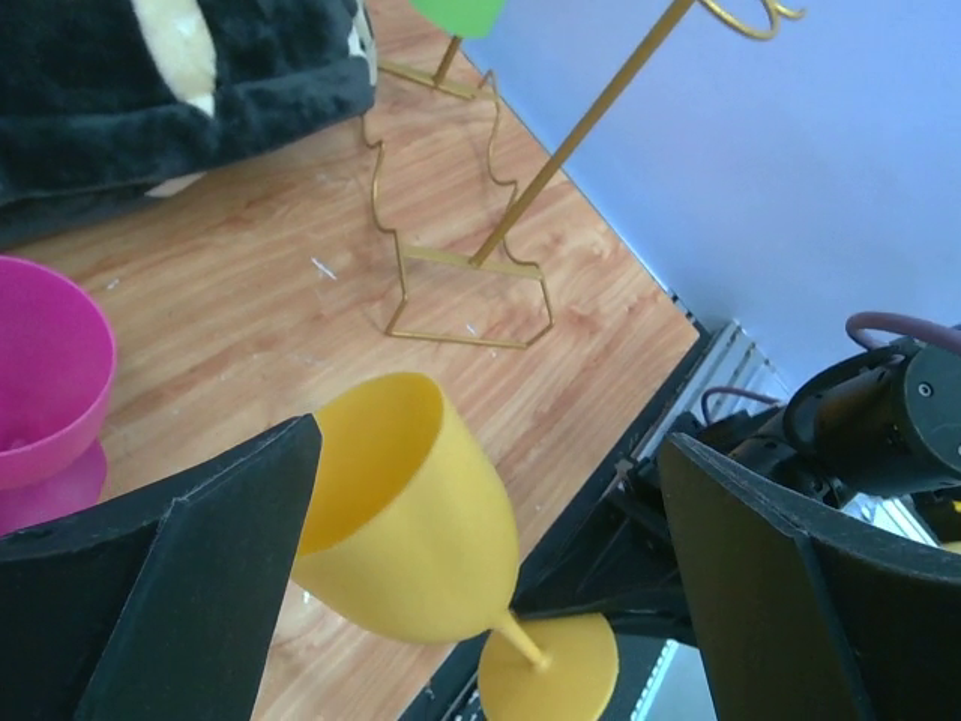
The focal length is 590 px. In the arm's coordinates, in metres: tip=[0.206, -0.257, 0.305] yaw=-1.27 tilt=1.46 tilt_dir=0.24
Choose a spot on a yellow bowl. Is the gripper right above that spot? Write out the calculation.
Yellow bowl: at (413, 526)
Going straight down, the gripper lands at: (418, 492)
Gap right in the picture ≈ 0.003 m
Gap up in the picture ≈ -0.008 m
Picture right, in the arm's axes = (cos(yaw), sin(yaw)) = (cos(-1.27), sin(-1.27)) = (0.296, -0.955)
Picture up, in the arm's axes = (-sin(yaw), cos(yaw)) = (0.955, 0.296)
Move = gap right * picture right + gap up * picture up = 0.003 * (0.296, -0.955) + (-0.008) * (0.955, 0.296) = (-0.007, -0.005) m
Target = tip + move = (0.206, -0.257) + (-0.007, -0.005) = (0.199, -0.262) m
Distance to move = sqrt((-0.007)^2 + (-0.005)^2) = 0.009 m
Lined up (within 0.02 m)? 0.009 < 0.02, so yes
